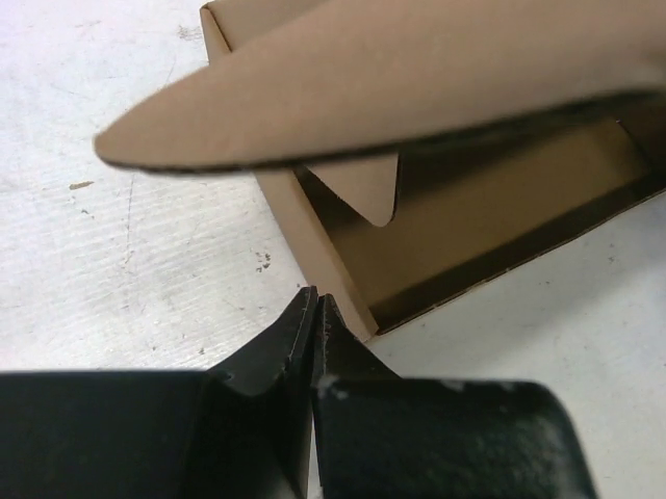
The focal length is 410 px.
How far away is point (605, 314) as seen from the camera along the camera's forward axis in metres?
0.237

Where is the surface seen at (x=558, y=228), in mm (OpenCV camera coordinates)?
(142, -16, 253)

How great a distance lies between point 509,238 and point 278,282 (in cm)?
14.0

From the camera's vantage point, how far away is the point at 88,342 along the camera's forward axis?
19.7cm

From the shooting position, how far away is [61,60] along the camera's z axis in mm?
254

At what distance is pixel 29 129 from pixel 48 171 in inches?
1.25

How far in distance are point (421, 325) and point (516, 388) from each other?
191 millimetres

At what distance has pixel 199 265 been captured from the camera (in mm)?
217

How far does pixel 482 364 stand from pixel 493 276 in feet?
0.167

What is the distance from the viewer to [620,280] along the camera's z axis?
0.246 m

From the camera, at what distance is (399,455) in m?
0.030

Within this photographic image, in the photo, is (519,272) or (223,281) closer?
(223,281)

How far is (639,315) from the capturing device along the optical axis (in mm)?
239

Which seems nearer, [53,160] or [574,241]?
[53,160]

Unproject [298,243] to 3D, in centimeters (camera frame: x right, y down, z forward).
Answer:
(-1.6, -0.5, 20.2)

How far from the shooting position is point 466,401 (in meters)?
0.033

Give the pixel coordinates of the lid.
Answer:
(416, 73)

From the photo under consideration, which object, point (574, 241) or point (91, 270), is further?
point (574, 241)
